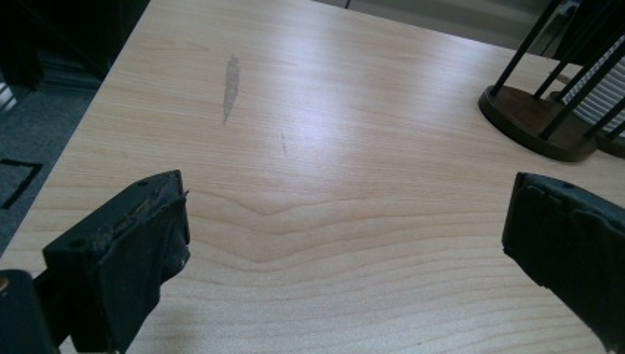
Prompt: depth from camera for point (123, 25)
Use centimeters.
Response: 112.4 cm

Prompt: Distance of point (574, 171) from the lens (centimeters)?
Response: 26.3 cm

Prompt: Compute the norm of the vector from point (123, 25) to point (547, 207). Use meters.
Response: 1.384 m

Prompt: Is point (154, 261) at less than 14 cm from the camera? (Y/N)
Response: Y

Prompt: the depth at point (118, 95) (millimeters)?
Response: 184 mm

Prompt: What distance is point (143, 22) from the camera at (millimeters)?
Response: 253 mm

